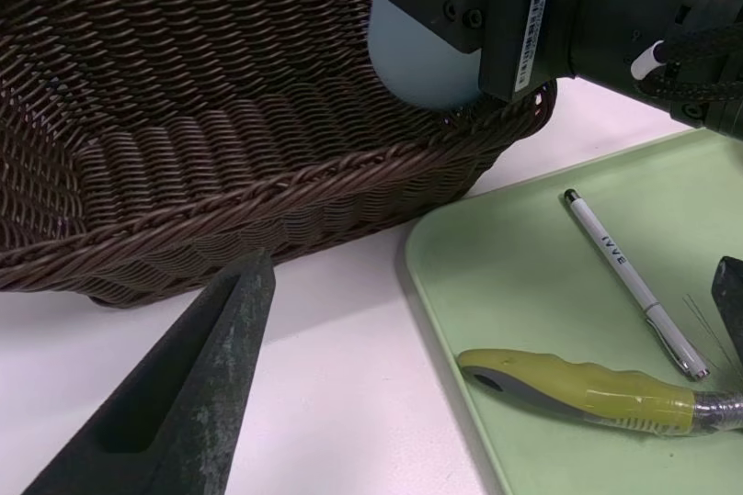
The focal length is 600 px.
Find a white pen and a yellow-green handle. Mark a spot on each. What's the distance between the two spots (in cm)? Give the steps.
White pen: pixel (686, 358), depth ≈ 31.8 cm
Yellow-green handle: pixel (628, 399), depth ≈ 28.4 cm
Difference across the image ≈ 4.5 cm
Depth difference = 31.8 − 28.4 = 3.4 cm
Straight-line distance = √(difference across the image² + depth difference²) = √(4.5² + 3.4²) = 5.6 cm
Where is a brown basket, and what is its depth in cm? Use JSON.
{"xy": [154, 127], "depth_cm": 39.3}
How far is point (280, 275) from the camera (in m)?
0.35
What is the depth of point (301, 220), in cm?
30.4
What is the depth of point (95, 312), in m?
0.34
